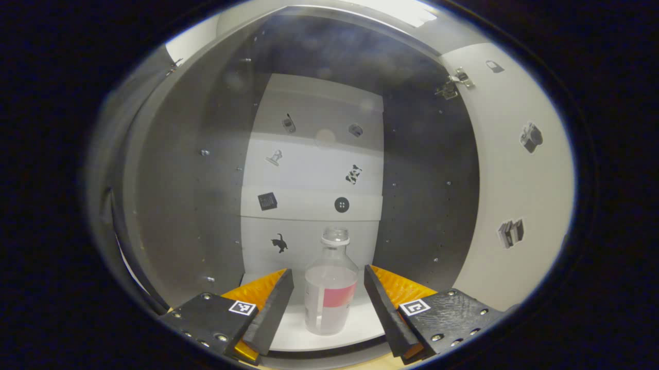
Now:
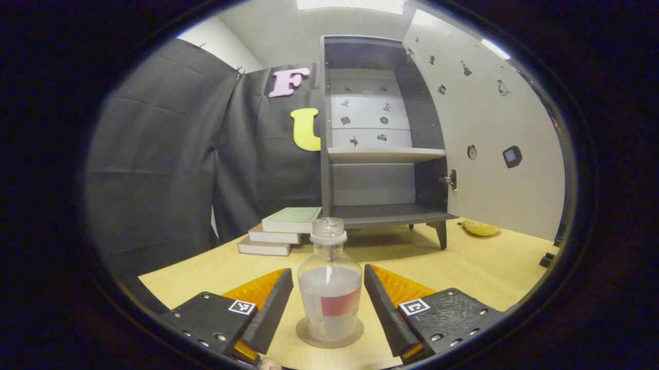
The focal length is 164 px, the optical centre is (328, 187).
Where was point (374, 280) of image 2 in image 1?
on the gripper
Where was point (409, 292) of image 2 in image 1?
on the gripper
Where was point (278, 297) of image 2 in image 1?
on the gripper
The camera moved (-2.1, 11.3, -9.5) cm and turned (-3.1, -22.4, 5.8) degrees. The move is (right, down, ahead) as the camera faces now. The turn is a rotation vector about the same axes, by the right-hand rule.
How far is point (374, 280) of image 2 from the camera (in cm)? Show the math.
Match in image 1: it moves with the camera, so can't triangulate
Estimated depth ~ 10.9 cm
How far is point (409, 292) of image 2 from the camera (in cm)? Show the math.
Match in image 1: it moves with the camera, so can't triangulate
Estimated depth ~ 8.5 cm
